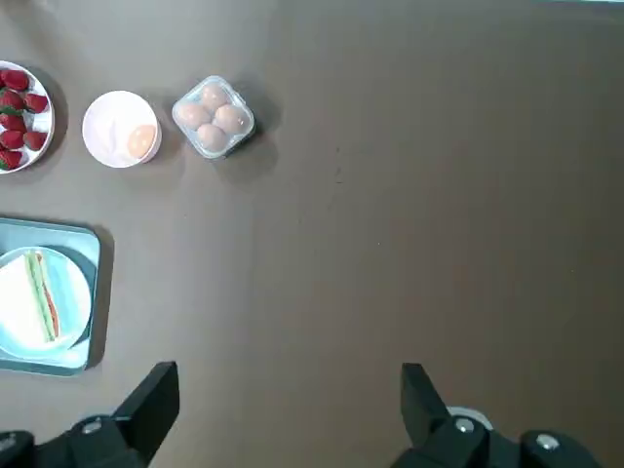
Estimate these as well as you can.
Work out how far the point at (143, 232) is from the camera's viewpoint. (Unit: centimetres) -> 62.8 centimetres from the camera.
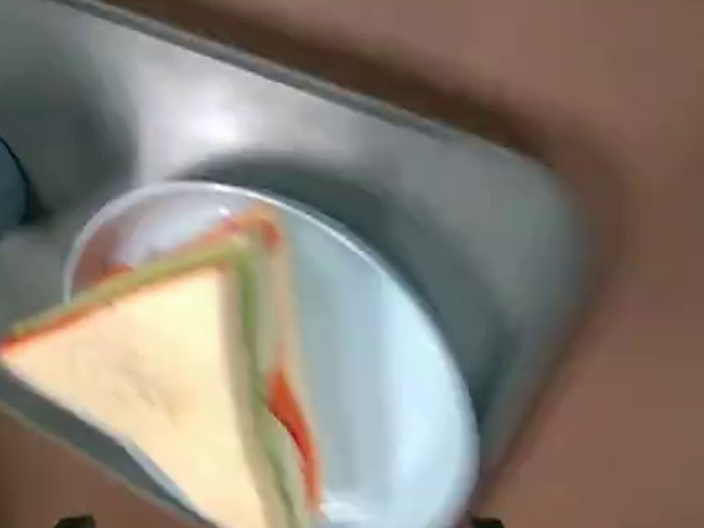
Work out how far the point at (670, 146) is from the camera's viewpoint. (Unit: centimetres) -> 17.9 centimetres from the camera.
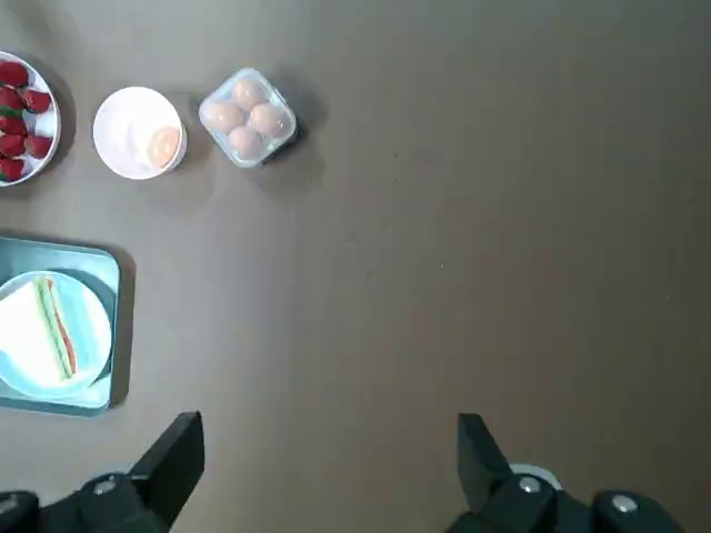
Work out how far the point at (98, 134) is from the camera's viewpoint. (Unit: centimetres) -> 57.5 centimetres from the camera.
